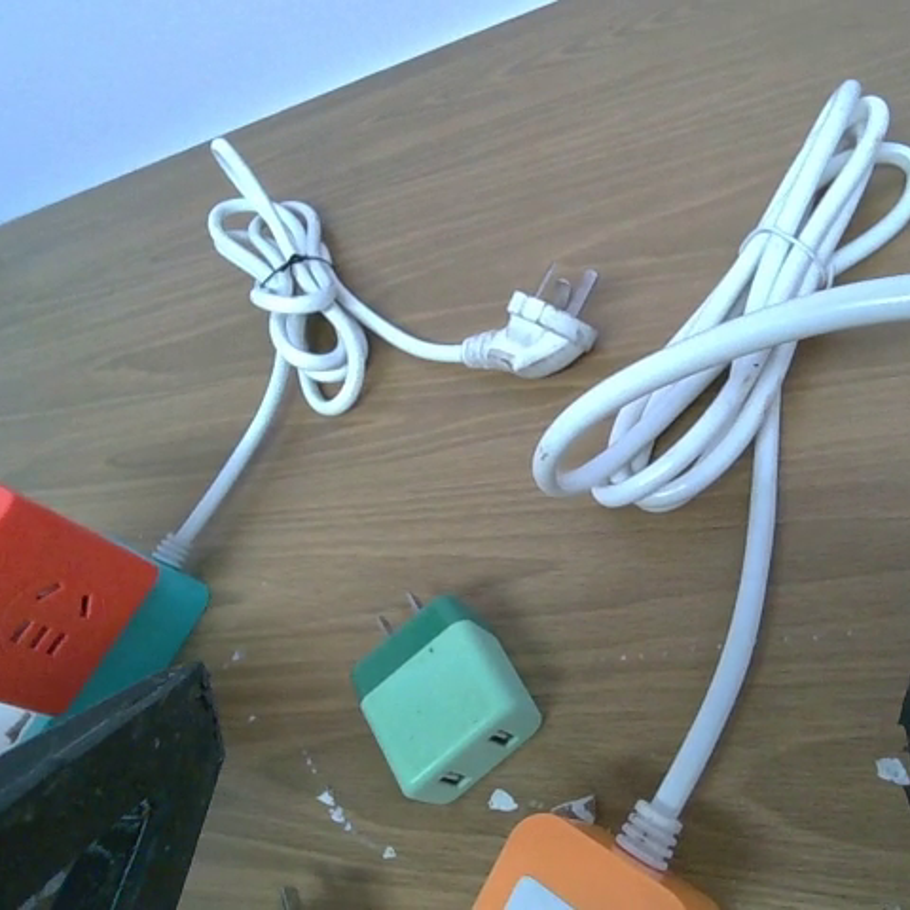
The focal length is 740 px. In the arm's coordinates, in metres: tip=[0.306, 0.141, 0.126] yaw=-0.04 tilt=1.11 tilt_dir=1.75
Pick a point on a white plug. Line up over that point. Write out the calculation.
White plug: pixel (543, 340)
Where the gripper would land: (747, 833)
Error right in the image ≈ -0.044 m
Error up in the image ≈ 0.160 m
Image right, in the arm's axes = (cos(yaw), sin(yaw)) = (cos(-0.04), sin(-0.04)) = (0.999, -0.040)
Image up, in the arm's axes = (-sin(yaw), cos(yaw)) = (0.040, 0.999)
Move = error right × image right + error up × image up = -0.044 × (0.999, -0.040) + 0.160 × (0.040, 0.999) = (-0.038, 0.162) m
Target = tip + move = (0.306, 0.141) + (-0.038, 0.162) = (0.268, 0.303) m
Distance to move = √((-0.038)² + 0.162²) = 0.166 m
Lined up already (within 0.02 m)? 0.166 ≥ 0.02, so no
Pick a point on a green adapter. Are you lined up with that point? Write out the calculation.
Green adapter: pixel (446, 702)
Where the gripper would land: (747, 833)
Error right in the image ≈ -0.073 m
Error up in the image ≈ 0.033 m
Image right, in the arm's axes = (cos(yaw), sin(yaw)) = (cos(-0.04), sin(-0.04)) = (0.999, -0.040)
Image up, in the arm's axes = (-sin(yaw), cos(yaw)) = (0.040, 0.999)
Move = error right × image right + error up × image up = -0.073 × (0.999, -0.040) + 0.033 × (0.040, 0.999) = (-0.072, 0.036) m
Target = tip + move = (0.306, 0.141) + (-0.072, 0.036) = (0.234, 0.177) m
Distance to move = √((-0.072)² + 0.036²) = 0.080 m
Lined up (within 0.02 m)? 0.080 ≥ 0.02, so no
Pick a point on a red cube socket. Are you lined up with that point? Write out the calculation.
Red cube socket: pixel (42, 592)
Where the gripper would land: (747, 833)
Error right in the image ≈ -0.205 m
Error up in the image ≈ 0.074 m
Image right, in the arm's axes = (cos(yaw), sin(yaw)) = (cos(-0.04), sin(-0.04)) = (0.999, -0.040)
Image up, in the arm's axes = (-sin(yaw), cos(yaw)) = (0.040, 0.999)
Move = error right × image right + error up × image up = -0.205 × (0.999, -0.040) + 0.074 × (0.040, 0.999) = (-0.202, 0.082) m
Target = tip + move = (0.306, 0.141) + (-0.202, 0.082) = (0.104, 0.223) m
Distance to move = √((-0.202)² + 0.082²) = 0.218 m
Lined up (within 0.02 m)? 0.218 ≥ 0.02, so no
